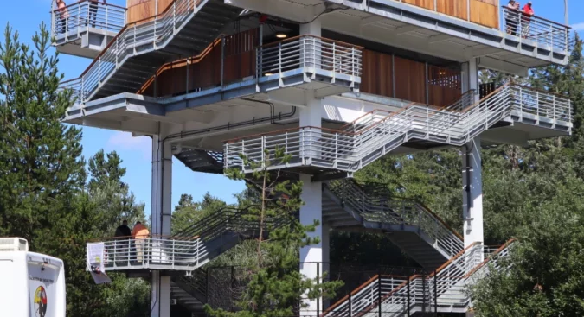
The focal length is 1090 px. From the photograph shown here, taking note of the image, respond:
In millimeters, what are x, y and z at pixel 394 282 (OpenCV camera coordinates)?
(3399, 4159, 36821)

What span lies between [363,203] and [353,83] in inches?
280

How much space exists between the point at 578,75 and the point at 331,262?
34.5 m

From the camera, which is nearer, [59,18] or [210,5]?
[210,5]

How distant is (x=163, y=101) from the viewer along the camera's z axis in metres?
38.2

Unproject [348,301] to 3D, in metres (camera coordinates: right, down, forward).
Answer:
(1.73, 4.45, 34.06)

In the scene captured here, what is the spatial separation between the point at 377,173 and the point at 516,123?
67.6 feet

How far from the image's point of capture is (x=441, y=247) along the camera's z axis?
42690 mm

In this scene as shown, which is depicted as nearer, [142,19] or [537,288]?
[537,288]

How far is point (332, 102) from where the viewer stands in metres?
36.4

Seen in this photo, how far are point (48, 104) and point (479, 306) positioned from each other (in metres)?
23.1

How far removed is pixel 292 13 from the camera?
34.5 m

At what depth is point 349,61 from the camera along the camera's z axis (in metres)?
34.9

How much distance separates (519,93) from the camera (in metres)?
40.9

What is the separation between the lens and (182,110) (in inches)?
1492

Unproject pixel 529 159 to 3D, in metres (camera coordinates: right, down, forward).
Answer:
(15.39, 0.04, 72.08)

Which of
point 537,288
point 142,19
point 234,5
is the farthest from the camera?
point 142,19

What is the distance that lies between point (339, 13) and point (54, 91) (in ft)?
48.7

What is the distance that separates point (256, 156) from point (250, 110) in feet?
11.8

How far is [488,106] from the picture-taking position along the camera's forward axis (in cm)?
4007

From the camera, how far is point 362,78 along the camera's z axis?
126 feet

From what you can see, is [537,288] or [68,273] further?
[68,273]

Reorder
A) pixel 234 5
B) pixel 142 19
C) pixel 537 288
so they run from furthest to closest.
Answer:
pixel 142 19
pixel 234 5
pixel 537 288
